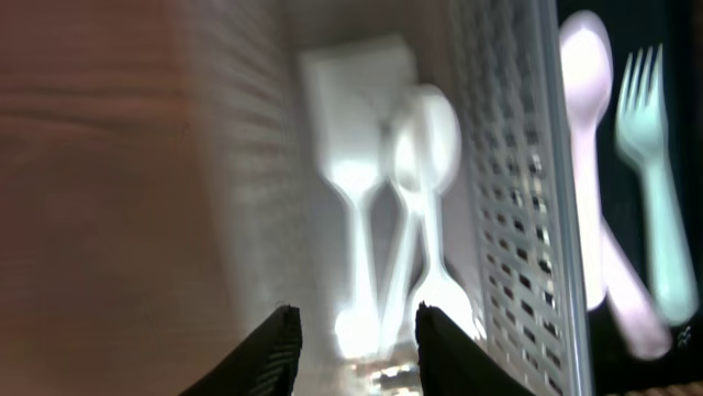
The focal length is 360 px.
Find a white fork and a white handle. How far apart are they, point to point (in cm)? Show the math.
White fork: at (643, 127), depth ≈ 21.1 cm
White handle: at (672, 278), depth ≈ 21.9 cm
Difference across the image ≈ 9.6 cm
Depth difference = 21.9 − 21.1 = 0.8 cm
Distance = √(difference across the image² + depth difference²) = √(9.6² + 0.8²) = 9.6 cm
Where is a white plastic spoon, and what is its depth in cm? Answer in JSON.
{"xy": [587, 58], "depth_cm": 20.7}
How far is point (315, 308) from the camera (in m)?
0.238
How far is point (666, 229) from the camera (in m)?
0.215
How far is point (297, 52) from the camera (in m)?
0.222
